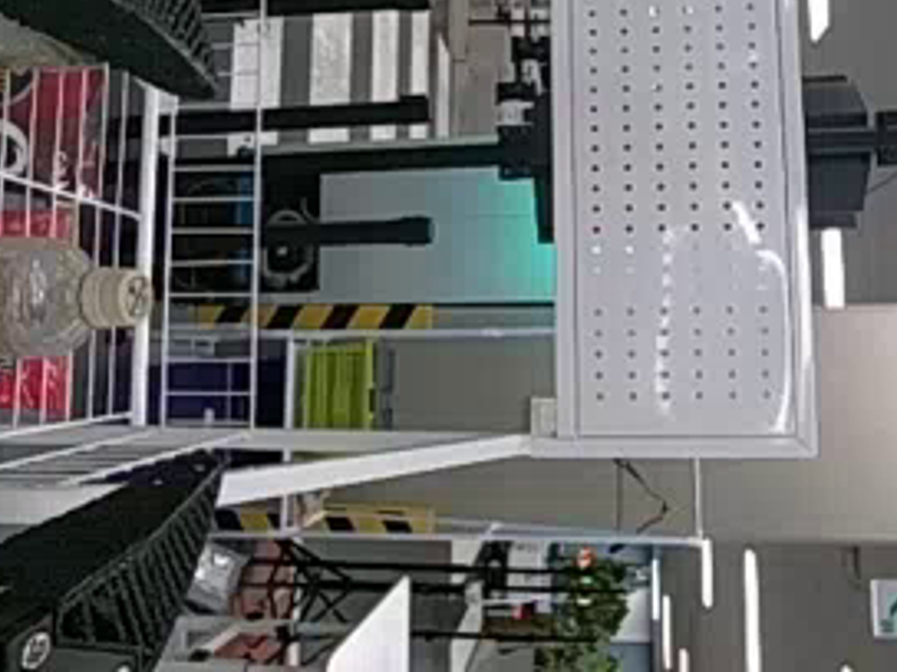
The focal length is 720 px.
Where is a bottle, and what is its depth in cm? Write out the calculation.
Pixel: (8, 298)
Opposite edges: (28, 238), (28, 357)
Apparent size = 357 - 238 = 119 px
Real size: about 6.0 cm
Distance from the camera = focal length * real size / apparent size = 720 * 6.0 / 119 = 36.3 cm
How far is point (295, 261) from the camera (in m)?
2.319
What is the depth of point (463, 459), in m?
0.494
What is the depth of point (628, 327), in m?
0.545
